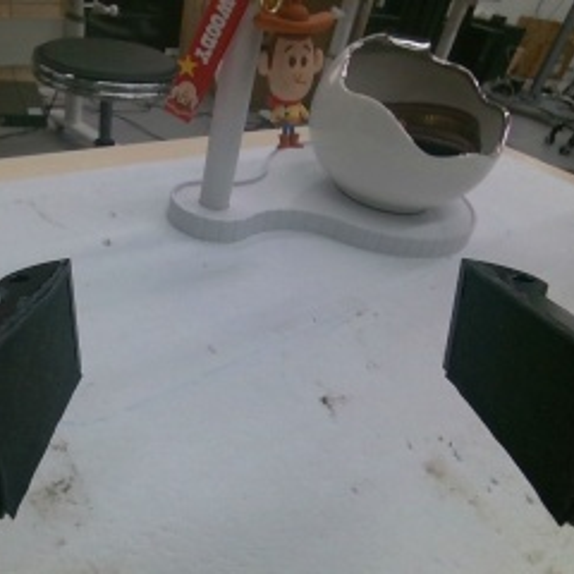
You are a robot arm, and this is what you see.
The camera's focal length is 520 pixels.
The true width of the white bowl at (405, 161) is twelve centimetres.
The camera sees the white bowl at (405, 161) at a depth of thirty-three centimetres.
